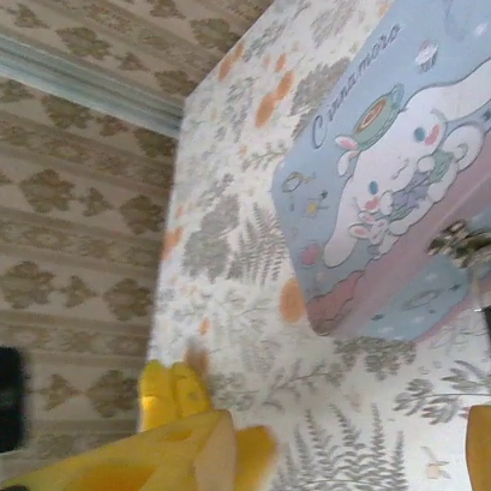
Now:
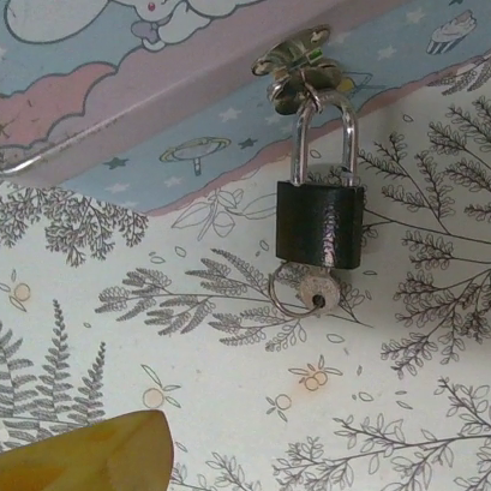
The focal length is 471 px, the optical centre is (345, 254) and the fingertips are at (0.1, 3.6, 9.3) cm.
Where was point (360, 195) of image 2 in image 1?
out of view
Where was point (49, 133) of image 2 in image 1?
[341, 310]
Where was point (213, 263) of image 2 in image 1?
[457, 370]
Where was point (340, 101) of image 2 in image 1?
out of view
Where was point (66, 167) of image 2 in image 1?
[352, 325]
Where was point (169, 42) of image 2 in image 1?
[384, 253]
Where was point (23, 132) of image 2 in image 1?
[331, 312]
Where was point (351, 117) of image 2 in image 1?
out of view
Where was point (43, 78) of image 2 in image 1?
[337, 283]
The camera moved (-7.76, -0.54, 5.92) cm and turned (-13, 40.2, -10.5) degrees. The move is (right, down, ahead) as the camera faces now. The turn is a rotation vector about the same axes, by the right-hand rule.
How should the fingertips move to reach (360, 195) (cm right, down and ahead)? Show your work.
Match in image 1: out of view, so can't triangulate
Depth by eye ≈ 15.9 cm
Right of the camera = (x - centre x) · depth / focal length = (360 - 345) · 15.9 / 471 = 0.5 cm
Down from the camera = (y - centre y) · depth / focal length = (195 - 254) · 15.9 / 471 = -2.0 cm
Offset = (right, down, depth) - fingertips = (0.5, -2.0, 15.9) - (0.1, 3.6, 9.3) = (0.4, -5.6, 6.6) cm
Between the fingers? no
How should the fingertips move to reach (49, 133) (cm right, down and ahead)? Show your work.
Match in image 1: (341, 310)
Lens distortion: small
With the camera's turn undone = (341, 310) rotated by (13, -40.2, 10.5) degrees = (-63, 158)
Parallax in x = -63 - 49 = -112 px
Pixels from centre = -63 - 345 = -408 px
Depth = (focal length · move right - pixels from centre · move ahead) / parallax = (471 · (-7.76) - (-408) · 5.92) / (-112) = (-3654.96 - (-2415.36)) / (-112) = -1239.6 / (-112) = 11.1 cm
Right of the camera = (x - centre x) · depth / focal length = (49 - 345) · 11.1 / 471 = -7.0 cm
Down from the camera = (y - centre y) · depth / focal length = (133 - 254) · 11.1 / 471 = -2.9 cm
Offset = (right, down, depth) - fingertips = (-7.0, -2.9, 11.1) - (0.1, 3.6, 9.3) = (-7.1, -6.5, 1.8) cm
Between the fingers? no
